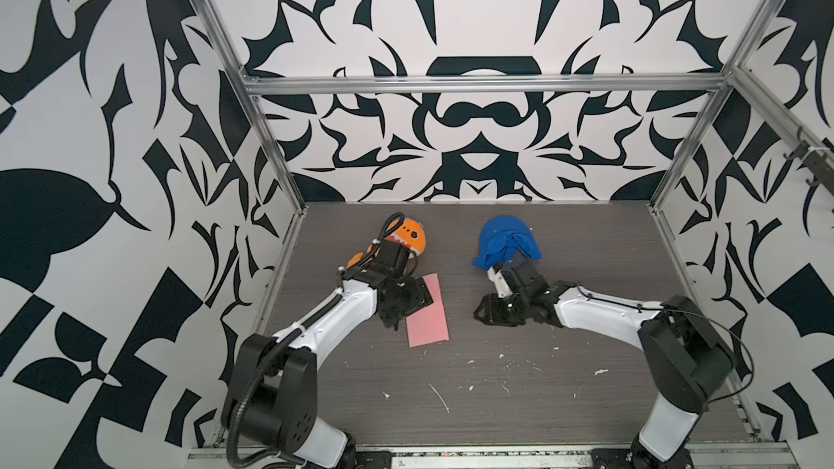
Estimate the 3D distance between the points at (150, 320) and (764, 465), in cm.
121.5
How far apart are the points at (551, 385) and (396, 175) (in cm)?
76.0
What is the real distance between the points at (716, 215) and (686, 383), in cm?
71.6
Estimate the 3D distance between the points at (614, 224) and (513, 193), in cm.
34.6
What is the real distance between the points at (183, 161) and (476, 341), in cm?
74.8
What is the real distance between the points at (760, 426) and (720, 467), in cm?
17.5
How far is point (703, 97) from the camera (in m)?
1.014
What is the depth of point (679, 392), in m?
0.490
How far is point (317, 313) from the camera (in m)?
0.531
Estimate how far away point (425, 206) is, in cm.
127.2
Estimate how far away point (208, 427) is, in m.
0.838
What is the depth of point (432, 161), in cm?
116.7
